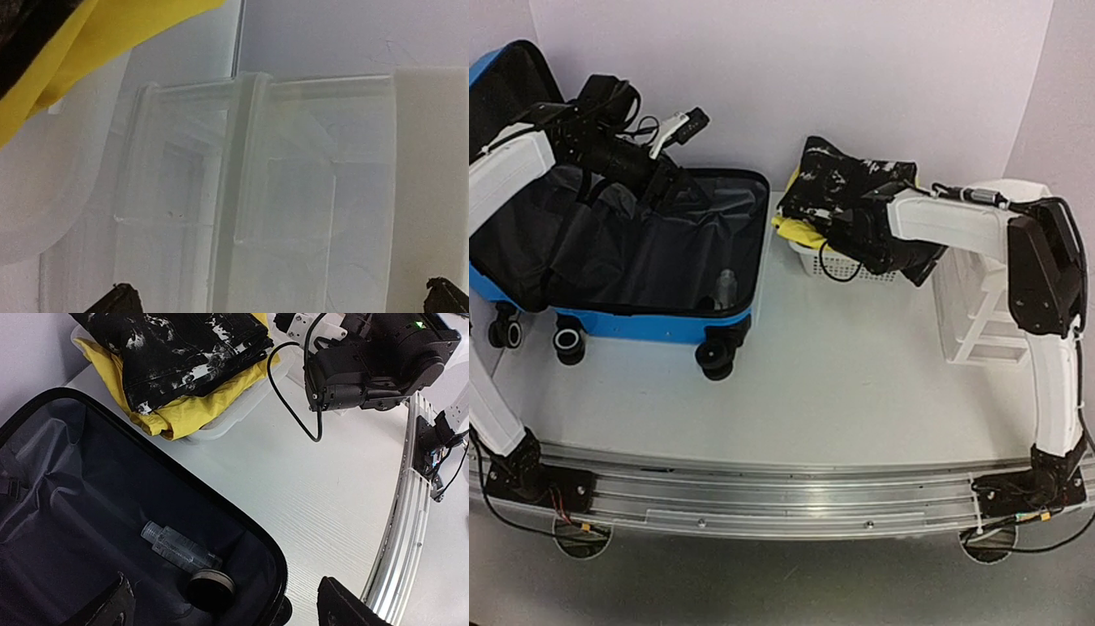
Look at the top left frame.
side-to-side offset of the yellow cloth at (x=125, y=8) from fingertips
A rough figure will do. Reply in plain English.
To line the gripper up with the yellow cloth at (x=125, y=8), it needs to move 5cm left.

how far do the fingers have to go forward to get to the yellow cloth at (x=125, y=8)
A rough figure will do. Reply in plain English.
To be level with the yellow cloth at (x=125, y=8), the gripper must still advance 4cm.

